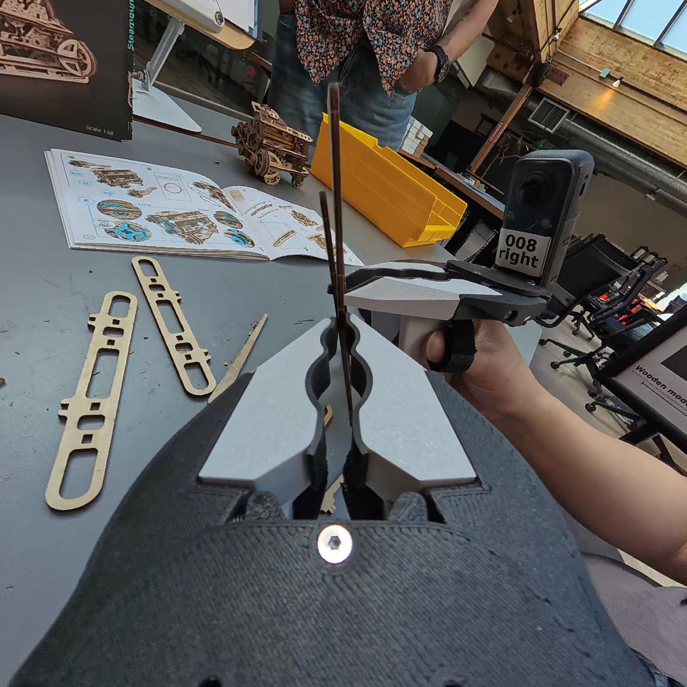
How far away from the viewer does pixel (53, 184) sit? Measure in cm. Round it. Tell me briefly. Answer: Seen from the camera, pixel (53, 184) lies at a depth of 23 centimetres.
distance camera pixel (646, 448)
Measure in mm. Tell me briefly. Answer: Pixel (646, 448) lies at roughly 2173 millimetres from the camera.
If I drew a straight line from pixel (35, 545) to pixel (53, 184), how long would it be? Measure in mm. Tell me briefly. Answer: Straight-line distance, pixel (35, 545) to pixel (53, 184): 264 millimetres.
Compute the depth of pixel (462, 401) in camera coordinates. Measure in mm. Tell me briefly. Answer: From the viewpoint of this photo, pixel (462, 401) is 84 millimetres away.
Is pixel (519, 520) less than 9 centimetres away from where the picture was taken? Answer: yes
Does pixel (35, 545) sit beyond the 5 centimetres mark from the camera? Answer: yes
